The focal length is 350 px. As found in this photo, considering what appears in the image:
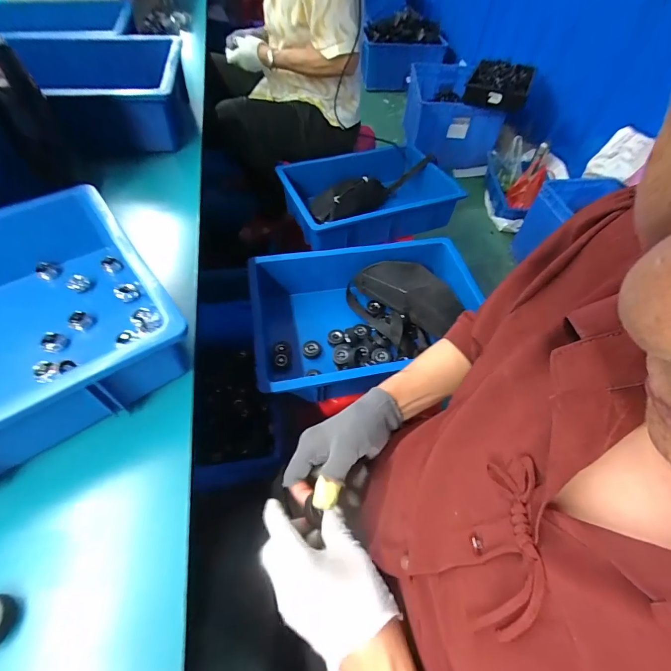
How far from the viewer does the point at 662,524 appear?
0.159 metres

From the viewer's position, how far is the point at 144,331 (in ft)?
1.368

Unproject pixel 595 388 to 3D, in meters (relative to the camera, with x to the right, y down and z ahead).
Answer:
(0.126, 0.026, 0.171)

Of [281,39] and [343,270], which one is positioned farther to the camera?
[281,39]

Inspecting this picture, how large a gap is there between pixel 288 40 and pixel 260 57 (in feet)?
0.266

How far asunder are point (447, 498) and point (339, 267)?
561mm

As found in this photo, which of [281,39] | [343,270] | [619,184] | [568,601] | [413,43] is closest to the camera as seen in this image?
[568,601]

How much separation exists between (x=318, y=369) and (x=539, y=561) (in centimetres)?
54.4

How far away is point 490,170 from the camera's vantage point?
1.807 meters

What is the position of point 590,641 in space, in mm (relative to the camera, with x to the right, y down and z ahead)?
(121, 145, 168)

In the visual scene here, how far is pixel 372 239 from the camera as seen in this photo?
94.8cm

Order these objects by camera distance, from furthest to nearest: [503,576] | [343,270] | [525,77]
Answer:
[525,77], [343,270], [503,576]

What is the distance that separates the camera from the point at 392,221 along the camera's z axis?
0.918m

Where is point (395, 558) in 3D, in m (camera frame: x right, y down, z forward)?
(0.053, 0.198, 0.313)

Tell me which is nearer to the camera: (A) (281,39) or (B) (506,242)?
(A) (281,39)

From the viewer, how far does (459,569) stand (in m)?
0.250

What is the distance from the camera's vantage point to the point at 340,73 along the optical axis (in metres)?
0.924

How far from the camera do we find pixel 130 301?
46.4 cm

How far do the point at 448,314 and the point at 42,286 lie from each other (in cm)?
66.2

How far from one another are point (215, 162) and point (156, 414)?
3.190 ft

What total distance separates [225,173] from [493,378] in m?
1.166

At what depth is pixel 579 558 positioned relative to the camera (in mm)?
176

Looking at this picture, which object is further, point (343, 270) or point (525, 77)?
point (525, 77)
